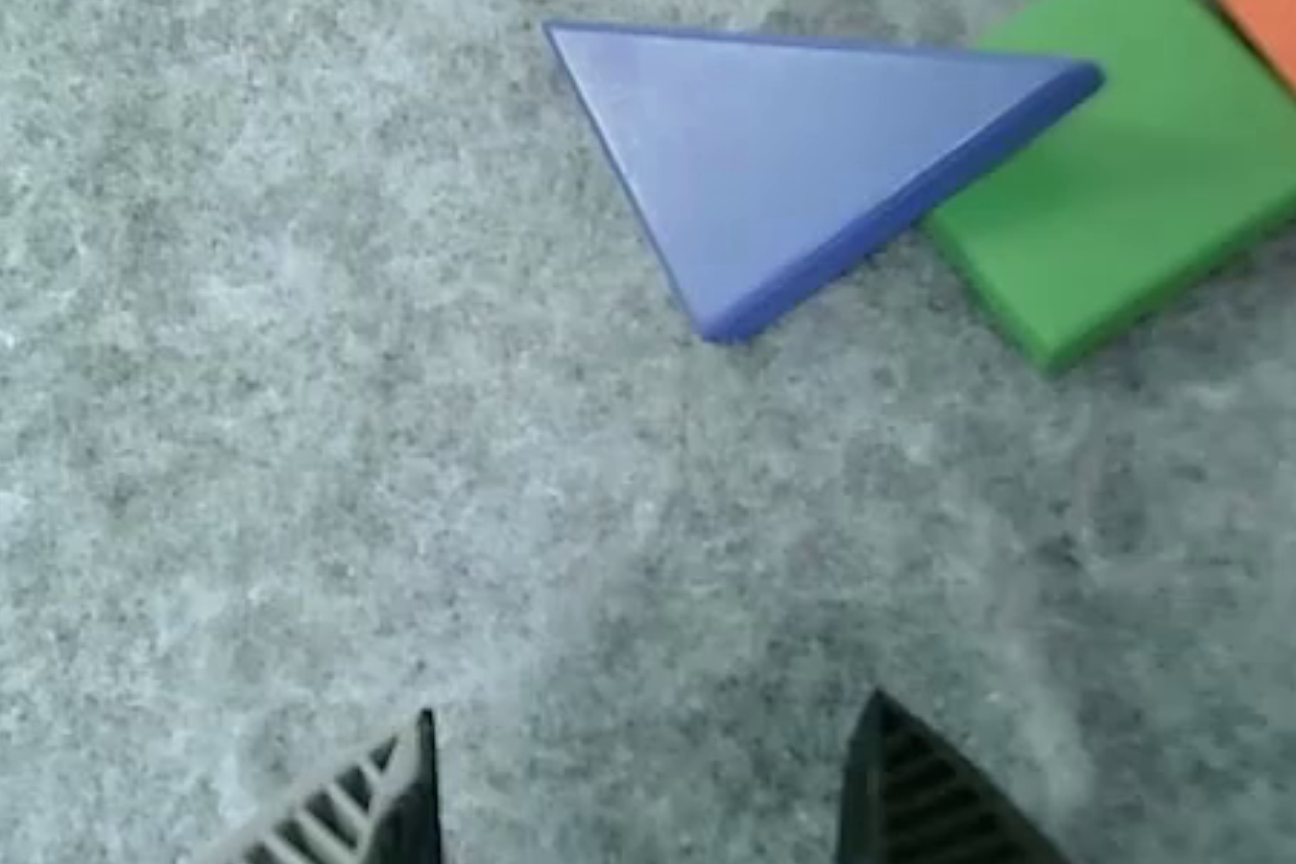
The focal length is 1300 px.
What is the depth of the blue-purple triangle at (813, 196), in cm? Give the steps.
Actual span: about 2.8 cm
Edge pixels: (807, 298), (824, 42)
Span in pixels = sqrt((824 - 807)^2 + (298 - 42)^2) = 257 px
Distance from the camera = focal length * actual span / span in pixels = 1300 * 2.8 / 257 = 14.2 cm
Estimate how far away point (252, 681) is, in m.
0.165
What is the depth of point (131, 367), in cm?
17.9
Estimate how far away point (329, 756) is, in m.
0.160
